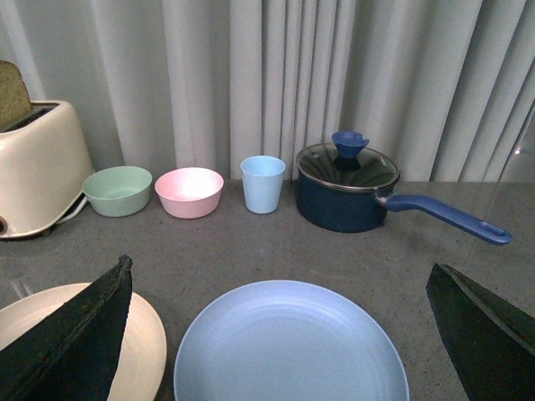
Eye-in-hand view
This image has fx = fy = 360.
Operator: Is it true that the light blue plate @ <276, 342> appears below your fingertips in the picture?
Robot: Yes.
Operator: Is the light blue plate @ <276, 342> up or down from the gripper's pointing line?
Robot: You'd move down.
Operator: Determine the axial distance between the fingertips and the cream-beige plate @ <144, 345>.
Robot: The cream-beige plate @ <144, 345>: 17 cm.
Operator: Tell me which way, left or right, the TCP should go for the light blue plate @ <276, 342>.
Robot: The answer is right.
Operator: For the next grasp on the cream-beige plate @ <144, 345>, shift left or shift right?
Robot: Pretty sure it's left.
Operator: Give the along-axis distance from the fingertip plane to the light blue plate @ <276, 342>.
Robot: 18 cm ahead.
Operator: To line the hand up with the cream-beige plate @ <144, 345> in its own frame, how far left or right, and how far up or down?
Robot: Shift 12 cm left and 26 cm down.
